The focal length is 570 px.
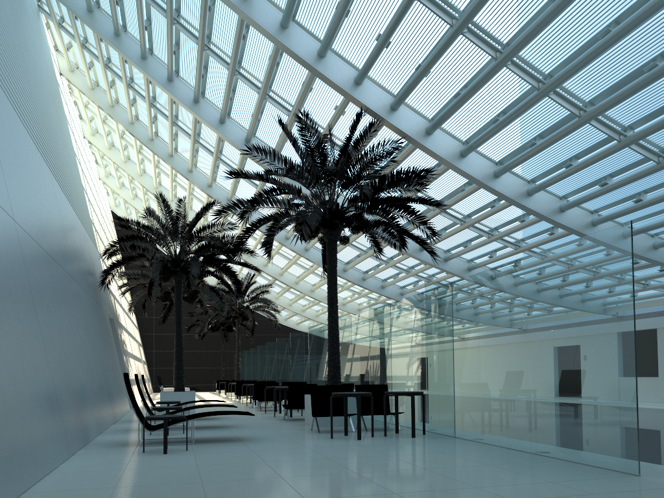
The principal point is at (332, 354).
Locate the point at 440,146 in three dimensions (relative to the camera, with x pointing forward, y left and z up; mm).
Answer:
(12878, -2474, 4723)

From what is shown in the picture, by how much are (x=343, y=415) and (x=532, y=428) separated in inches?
155

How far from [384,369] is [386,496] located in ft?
24.3

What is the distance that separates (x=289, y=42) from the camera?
12008 millimetres

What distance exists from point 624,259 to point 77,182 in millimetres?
17633

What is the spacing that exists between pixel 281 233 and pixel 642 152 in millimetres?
15770

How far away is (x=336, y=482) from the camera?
18.5ft

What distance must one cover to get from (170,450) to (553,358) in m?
5.46

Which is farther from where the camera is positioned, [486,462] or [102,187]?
[102,187]

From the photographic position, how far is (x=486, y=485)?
5.41m

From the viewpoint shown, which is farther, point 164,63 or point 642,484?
point 164,63

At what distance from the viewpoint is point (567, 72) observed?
9.51 meters

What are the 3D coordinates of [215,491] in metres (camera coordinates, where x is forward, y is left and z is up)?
(5.25, 1.08, -1.28)

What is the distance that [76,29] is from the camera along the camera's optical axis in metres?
18.6

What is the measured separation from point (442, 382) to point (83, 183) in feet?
57.7

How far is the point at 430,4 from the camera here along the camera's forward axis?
9664mm

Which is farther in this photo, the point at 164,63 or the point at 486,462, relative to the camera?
the point at 164,63

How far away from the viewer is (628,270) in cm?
592

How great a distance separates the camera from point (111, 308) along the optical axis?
67.5 feet

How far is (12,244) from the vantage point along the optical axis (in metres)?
7.18

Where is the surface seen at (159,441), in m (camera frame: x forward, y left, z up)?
(9.40, 2.86, -1.46)

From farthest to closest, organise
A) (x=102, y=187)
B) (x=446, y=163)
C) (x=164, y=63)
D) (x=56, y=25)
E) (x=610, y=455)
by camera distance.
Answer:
(x=102, y=187) > (x=56, y=25) > (x=164, y=63) > (x=446, y=163) > (x=610, y=455)

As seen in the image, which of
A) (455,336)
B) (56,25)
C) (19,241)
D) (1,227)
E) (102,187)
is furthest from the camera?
(102,187)
